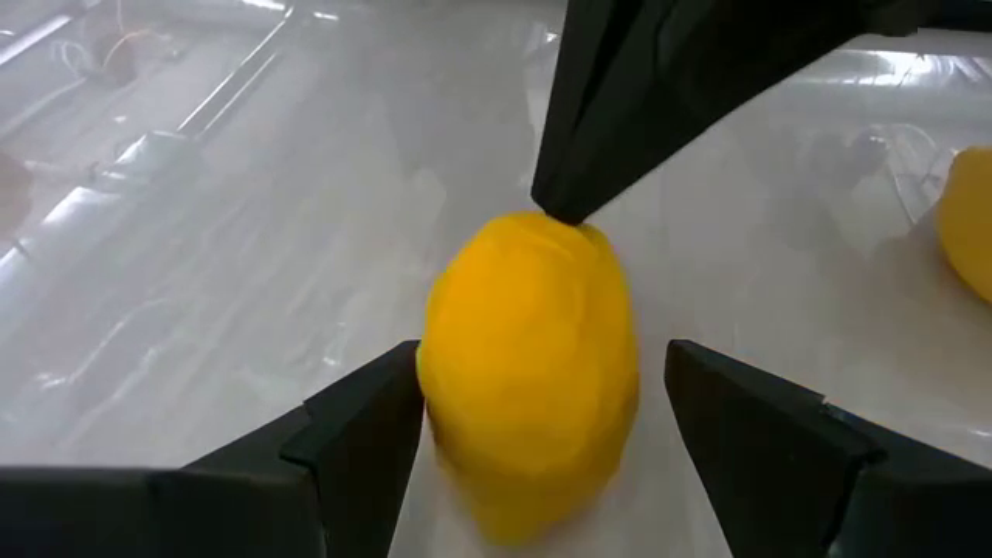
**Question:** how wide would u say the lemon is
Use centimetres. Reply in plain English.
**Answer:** Probably around 4.1cm.

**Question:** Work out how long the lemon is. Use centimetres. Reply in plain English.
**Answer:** It's 6.2cm long.

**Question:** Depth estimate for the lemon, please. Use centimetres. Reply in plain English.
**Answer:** Roughly 8.3cm from the viewpoint.

